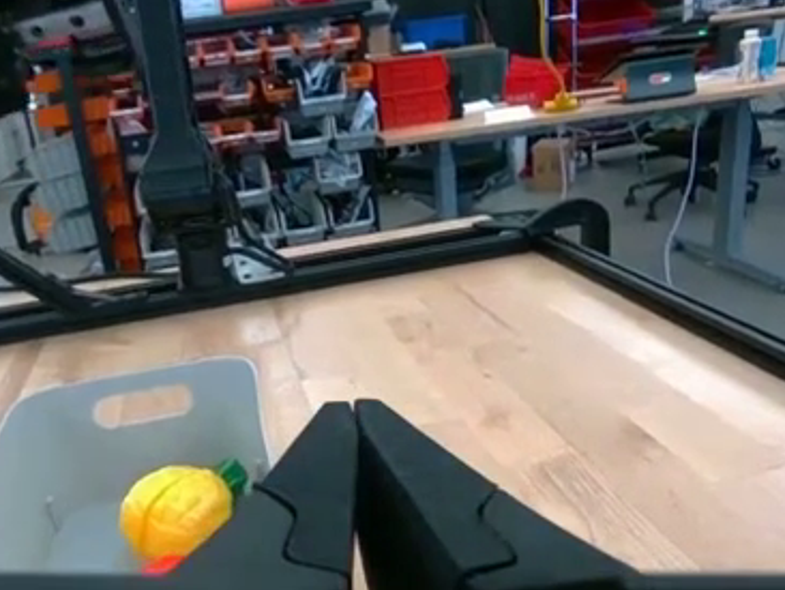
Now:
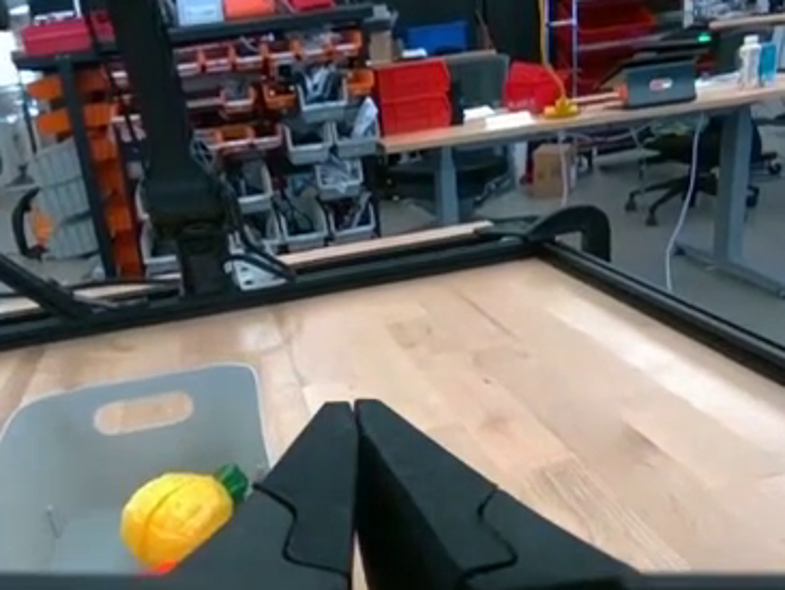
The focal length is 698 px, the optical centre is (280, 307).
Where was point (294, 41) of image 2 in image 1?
[293, 35]
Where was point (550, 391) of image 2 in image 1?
[549, 385]
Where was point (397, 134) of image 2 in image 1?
[396, 127]
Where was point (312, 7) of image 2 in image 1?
[310, 1]
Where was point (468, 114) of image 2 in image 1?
[467, 108]
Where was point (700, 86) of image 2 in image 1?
[699, 80]
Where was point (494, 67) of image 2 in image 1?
[493, 61]
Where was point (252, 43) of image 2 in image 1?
[250, 37]
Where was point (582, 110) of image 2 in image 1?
[581, 104]
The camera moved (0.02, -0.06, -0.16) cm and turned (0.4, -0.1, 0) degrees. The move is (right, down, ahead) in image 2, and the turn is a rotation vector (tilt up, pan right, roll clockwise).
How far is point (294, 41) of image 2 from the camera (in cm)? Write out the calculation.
In image 1: (293, 35)
Lens distortion: small
Without the rotation = (293, 35) rotated by (-0.4, 0.1, 0) degrees = (294, 41)
Shift in x = 294 - 294 = 0 px, too small to triangulate
Estimated depth ≈ 205.3 cm
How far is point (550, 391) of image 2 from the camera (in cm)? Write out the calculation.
In image 1: (549, 385)
Lens distortion: small
Without the rotation = (549, 385) rotated by (-0.4, 0.1, 0) degrees = (551, 390)
Shift in x = 551 - 550 = 1 px, too small to triangulate
Estimated depth ≈ 48.4 cm
